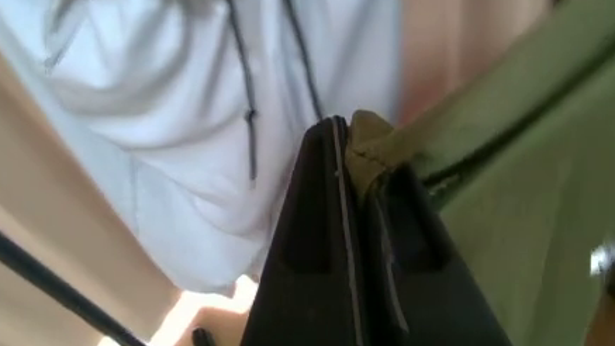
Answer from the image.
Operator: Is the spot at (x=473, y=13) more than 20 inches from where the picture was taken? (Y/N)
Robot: Y
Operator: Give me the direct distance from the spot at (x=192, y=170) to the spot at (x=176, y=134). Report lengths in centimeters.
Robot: About 7.9 centimeters
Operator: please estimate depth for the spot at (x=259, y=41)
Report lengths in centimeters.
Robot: About 35.6 centimeters
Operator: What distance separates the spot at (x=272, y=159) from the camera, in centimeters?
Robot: About 44.7 centimeters
